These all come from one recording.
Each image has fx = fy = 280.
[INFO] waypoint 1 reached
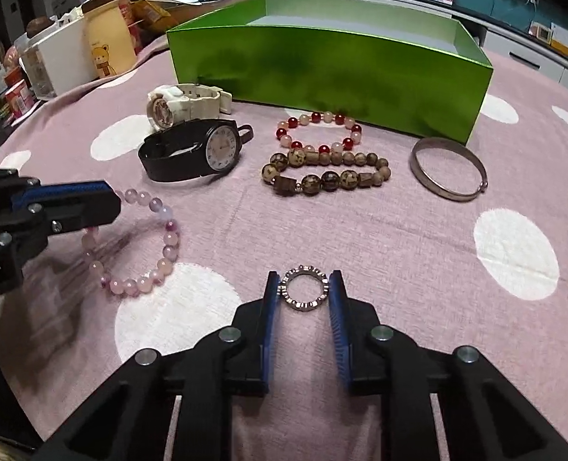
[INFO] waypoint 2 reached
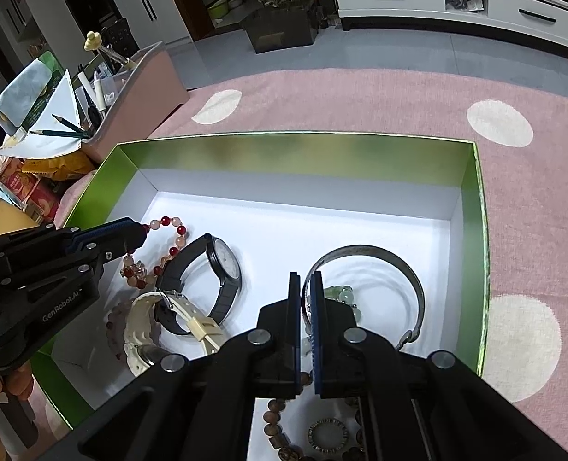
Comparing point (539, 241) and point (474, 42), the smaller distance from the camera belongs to point (539, 241).
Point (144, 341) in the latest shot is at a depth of 16 cm.
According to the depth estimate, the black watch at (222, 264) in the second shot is 17 cm from the camera.
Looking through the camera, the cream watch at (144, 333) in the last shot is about 17 cm away.
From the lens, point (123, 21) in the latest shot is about 28 cm away.
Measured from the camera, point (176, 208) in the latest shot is 25 cm away.
